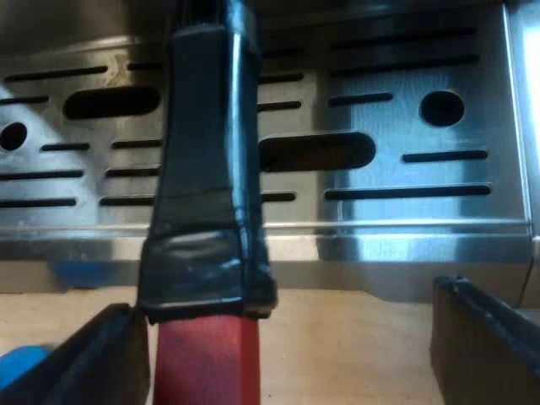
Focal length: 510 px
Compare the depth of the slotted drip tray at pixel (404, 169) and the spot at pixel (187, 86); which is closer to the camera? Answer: the spot at pixel (187, 86)
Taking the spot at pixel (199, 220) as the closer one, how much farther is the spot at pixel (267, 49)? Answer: 0.144 m
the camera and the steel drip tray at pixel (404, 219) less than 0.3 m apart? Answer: yep
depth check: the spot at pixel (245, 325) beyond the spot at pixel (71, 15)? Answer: nope
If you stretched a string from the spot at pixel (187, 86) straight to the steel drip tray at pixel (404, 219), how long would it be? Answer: 0.113 m
